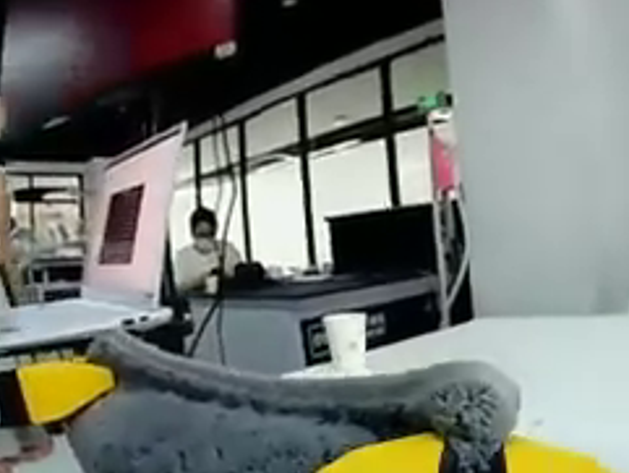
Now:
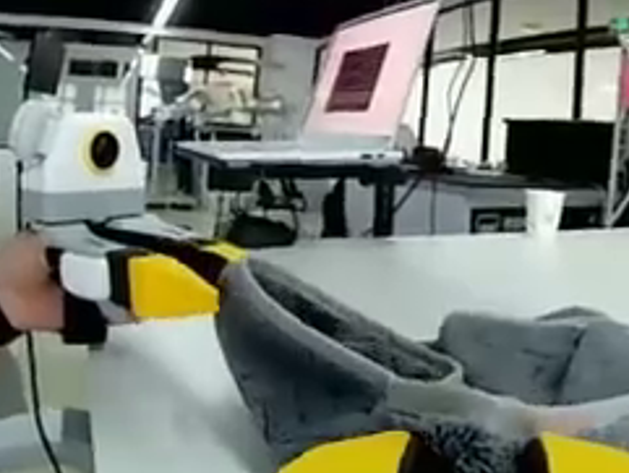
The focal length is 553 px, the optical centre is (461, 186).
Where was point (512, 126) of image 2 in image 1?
[334, 224]
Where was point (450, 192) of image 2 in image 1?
[273, 307]
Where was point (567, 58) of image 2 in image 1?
[378, 146]
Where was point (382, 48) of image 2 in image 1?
[139, 189]
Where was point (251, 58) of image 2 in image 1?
[73, 187]
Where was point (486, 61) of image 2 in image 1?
[300, 160]
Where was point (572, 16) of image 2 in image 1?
[378, 102]
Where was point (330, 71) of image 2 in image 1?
[100, 218]
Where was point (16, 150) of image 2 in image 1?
moved
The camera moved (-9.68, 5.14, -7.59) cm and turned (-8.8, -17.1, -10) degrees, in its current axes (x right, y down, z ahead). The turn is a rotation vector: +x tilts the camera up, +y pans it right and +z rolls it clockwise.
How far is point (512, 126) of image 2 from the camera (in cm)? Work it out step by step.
In image 1: (334, 224)
Lens distortion: small
Corrected for the turn = (334, 224) rotated by (8.8, 17.1, 10) degrees = (503, 131)
Parallax in x = 503 − 512 = -9 px, too small to triangulate
Estimated depth ≈ 423.6 cm
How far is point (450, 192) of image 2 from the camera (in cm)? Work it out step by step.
In image 1: (273, 307)
Lens distortion: too large to triangulate
Estimated depth ≈ 251.7 cm
